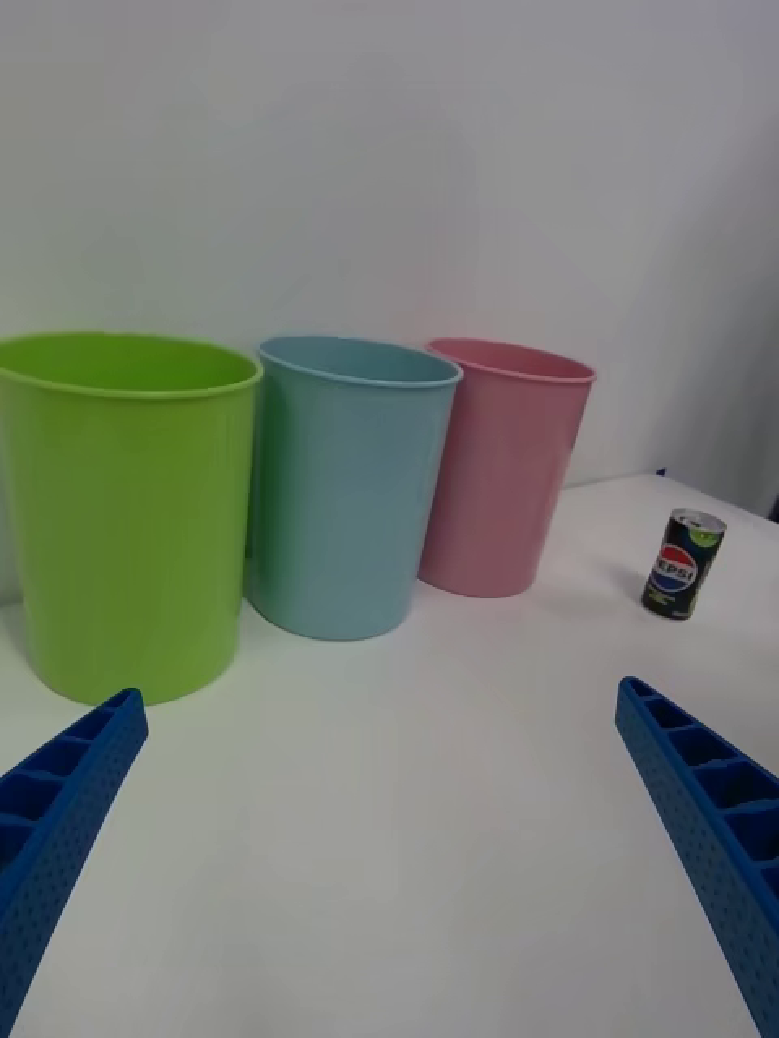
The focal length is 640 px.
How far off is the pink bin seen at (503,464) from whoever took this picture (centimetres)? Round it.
about 57 cm
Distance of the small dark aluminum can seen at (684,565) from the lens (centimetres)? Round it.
about 62 cm
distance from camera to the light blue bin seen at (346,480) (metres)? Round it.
about 0.46 m
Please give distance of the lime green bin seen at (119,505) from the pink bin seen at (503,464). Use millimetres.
about 330 mm
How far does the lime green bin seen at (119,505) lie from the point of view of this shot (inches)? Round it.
about 14 in
